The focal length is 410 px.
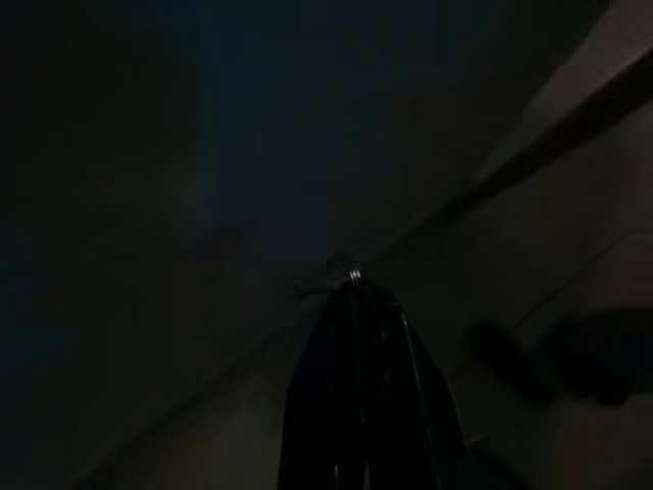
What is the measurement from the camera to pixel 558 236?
845 mm

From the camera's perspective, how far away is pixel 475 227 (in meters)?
0.848

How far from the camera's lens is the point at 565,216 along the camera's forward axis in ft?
2.784

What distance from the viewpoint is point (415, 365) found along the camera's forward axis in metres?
0.076

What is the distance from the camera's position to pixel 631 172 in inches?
33.61

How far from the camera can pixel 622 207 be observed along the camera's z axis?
2.778 ft

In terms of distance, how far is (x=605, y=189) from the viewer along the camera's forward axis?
2.797ft
